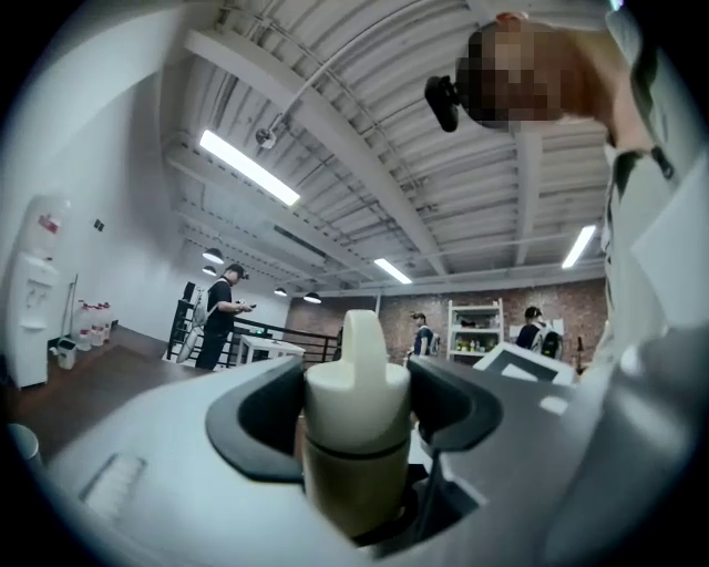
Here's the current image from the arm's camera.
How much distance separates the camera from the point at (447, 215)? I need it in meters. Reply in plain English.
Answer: Close to 2.24 m.
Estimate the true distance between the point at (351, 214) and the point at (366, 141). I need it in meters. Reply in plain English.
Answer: About 1.26 m.
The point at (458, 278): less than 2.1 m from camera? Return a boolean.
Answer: false
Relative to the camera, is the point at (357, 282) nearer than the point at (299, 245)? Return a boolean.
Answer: false
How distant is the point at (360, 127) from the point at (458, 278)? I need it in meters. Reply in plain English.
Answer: Just about 3.45 m.
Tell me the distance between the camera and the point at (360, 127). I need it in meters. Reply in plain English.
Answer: The depth is 1.32 m.
